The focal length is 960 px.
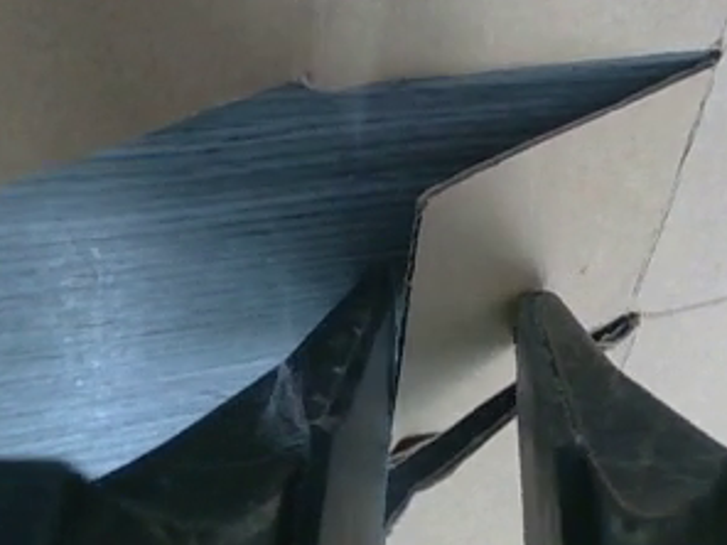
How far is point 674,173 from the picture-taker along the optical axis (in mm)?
150

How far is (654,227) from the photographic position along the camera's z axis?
0.158 m

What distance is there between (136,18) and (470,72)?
1.70 inches

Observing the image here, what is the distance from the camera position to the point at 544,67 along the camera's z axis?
0.127 meters

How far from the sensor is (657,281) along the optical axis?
0.170 m

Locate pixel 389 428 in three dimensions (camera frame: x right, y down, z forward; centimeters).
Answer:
(0.4, 2.4, 15.5)

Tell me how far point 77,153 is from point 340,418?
0.044 meters

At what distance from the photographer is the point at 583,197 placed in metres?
0.146

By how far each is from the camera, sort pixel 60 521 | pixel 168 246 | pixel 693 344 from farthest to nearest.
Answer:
pixel 693 344, pixel 168 246, pixel 60 521

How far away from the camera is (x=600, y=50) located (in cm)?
12.7

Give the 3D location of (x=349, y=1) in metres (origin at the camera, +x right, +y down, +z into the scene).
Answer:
(-0.002, -0.031, 0.109)

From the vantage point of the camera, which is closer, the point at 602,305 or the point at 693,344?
the point at 602,305

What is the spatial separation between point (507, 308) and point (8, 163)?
0.082 meters

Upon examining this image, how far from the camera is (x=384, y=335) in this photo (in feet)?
0.459

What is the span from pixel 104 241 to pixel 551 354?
0.058m

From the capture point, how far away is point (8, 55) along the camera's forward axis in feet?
0.331

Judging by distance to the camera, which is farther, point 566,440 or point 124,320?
point 124,320

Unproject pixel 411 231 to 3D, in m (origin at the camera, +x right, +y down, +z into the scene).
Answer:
(0.007, -0.006, 0.143)

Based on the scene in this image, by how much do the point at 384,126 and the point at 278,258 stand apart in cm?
2.5

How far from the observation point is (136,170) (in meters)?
0.119

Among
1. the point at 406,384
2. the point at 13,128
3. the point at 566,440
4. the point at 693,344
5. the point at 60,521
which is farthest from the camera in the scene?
the point at 693,344

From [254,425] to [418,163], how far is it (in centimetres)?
5.3
